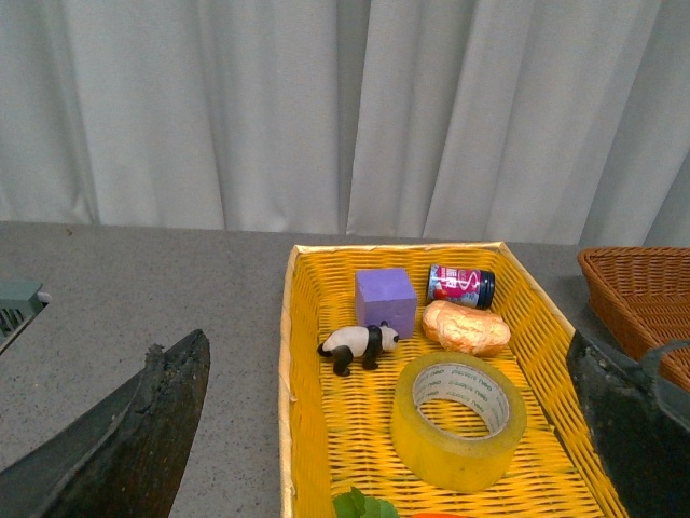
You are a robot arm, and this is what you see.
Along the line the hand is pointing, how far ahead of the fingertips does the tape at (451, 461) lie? The tape at (451, 461) lies ahead of the gripper tips, along the gripper axis, by 133 millimetres.
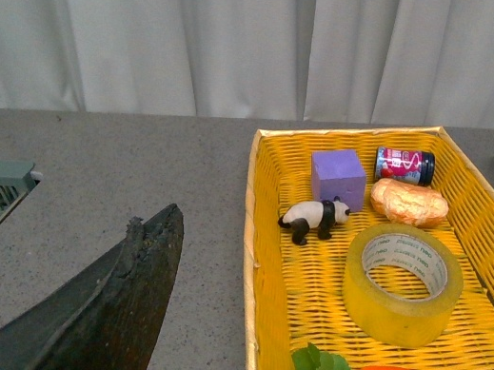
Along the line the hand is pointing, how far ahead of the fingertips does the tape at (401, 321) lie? The tape at (401, 321) lies ahead of the gripper tips, along the gripper axis, by 131 millimetres.
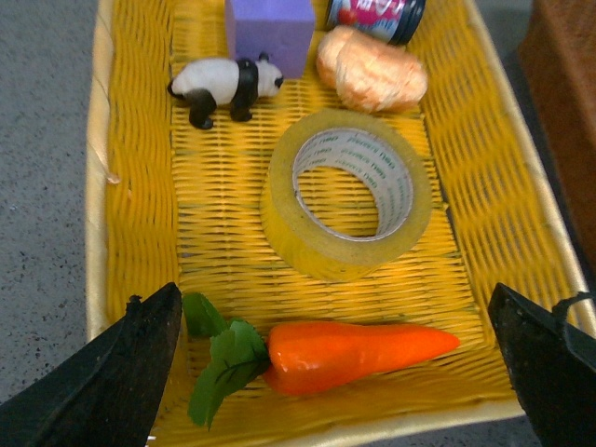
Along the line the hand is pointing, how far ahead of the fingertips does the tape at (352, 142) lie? The tape at (352, 142) lies ahead of the gripper tips, along the gripper axis, by 181 millimetres.
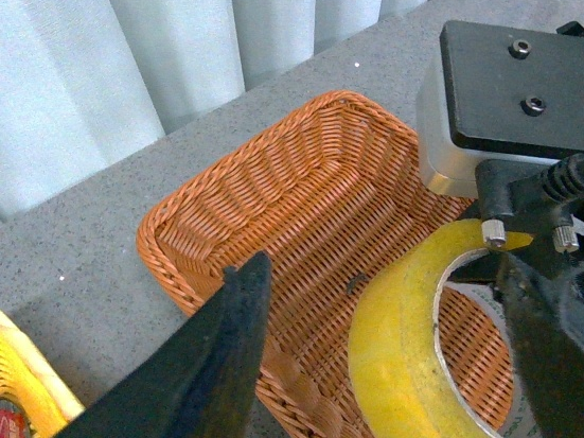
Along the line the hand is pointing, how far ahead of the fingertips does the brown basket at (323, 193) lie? The brown basket at (323, 193) lies ahead of the gripper tips, along the gripper axis, by 276 millimetres.
